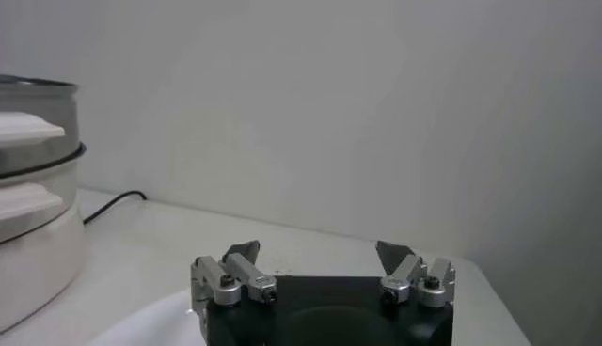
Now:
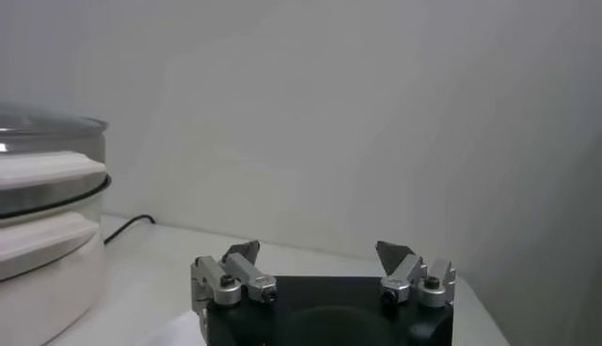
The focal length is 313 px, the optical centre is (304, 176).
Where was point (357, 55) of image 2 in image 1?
[363, 15]
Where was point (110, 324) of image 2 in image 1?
[86, 307]
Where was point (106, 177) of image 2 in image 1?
[80, 146]
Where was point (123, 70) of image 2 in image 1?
[107, 33]
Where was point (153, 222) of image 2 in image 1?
[145, 198]
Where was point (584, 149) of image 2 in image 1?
out of view
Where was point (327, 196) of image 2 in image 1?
[328, 173]
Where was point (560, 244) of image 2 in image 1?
[579, 227]
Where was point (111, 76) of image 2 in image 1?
[95, 41]
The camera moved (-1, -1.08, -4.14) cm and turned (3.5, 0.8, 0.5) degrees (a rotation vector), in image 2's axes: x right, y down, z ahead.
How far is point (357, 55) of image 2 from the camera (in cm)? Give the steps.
Match in image 1: (363, 15)
Lens distortion: small
Corrected for the turn = (363, 15) rotated by (-3.5, -0.8, -0.5) degrees = (356, 38)
Shift in y = 38 - 55 = -17 px
Pixels from centre = 38 - 176 = -138 px
Depth = (focal length × move down - pixels from centre × move ahead) / shift = (313 × (-1.08) - (-138) × (-4.14)) / (-17) = (-338.04 - 571.32) / (-17) = -909.36 / (-17) = 53.5 cm
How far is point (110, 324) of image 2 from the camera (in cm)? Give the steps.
Match in image 1: (86, 307)
Lens distortion: small
Corrected for the turn = (86, 307) rotated by (-3.5, -0.8, -0.5) degrees = (74, 334)
Shift in x = 74 - 110 = -36 px
Pixels from centre = 74 - 304 = -230 px
Depth = (focal length × move right - pixels from centre × move ahead) / shift = (313 × (-1) - (-230) × (-4.14)) / (-36) = (-313 - 952.2) / (-36) = -1265.2 / (-36) = 35.1 cm
